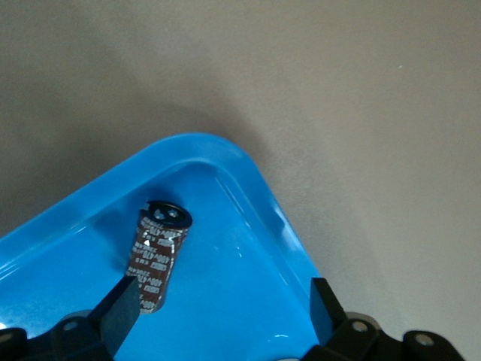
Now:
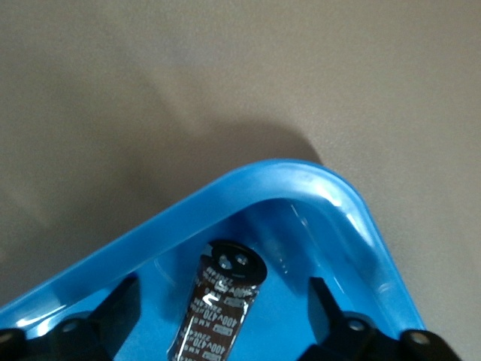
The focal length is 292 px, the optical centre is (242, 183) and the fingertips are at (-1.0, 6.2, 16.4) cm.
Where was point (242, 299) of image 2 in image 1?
[171, 240]
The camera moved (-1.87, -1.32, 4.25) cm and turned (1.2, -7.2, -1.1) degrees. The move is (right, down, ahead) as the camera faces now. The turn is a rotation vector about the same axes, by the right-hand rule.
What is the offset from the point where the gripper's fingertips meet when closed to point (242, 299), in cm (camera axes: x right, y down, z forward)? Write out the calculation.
In image 1: (171, 240)
Lens distortion: small
With the camera's turn undone = (171, 240) rotated by (-1.2, 7.2, 1.1) degrees = (208, 244)
Disparity in y = 244 - 299 = -55 px
Pixels from centre = 244 - 183 = 61 px
Depth = (focal length * move down - pixels from centre * move ahead) / disparity = (292 * (-1.32) - 61 * 4.25) / (-55) = (-385.44 - 259.25) / (-55) = -644.69 / (-55) = 11.7 cm
Right of the camera = (x - centre x) * depth / focal length = (242 - 242) * 11.7 / 292 = 0.0 cm
Down from the camera = (y - centre y) * depth / focal length = (299 - 183) * 11.7 / 292 = 4.6 cm
Offset = (right, down, depth) - fingertips = (0.0, 4.6, 11.7) - (-1.0, 6.2, 16.4) = (1.0, -1.6, -4.7) cm
If I closed now, would that point be between the fingertips? no
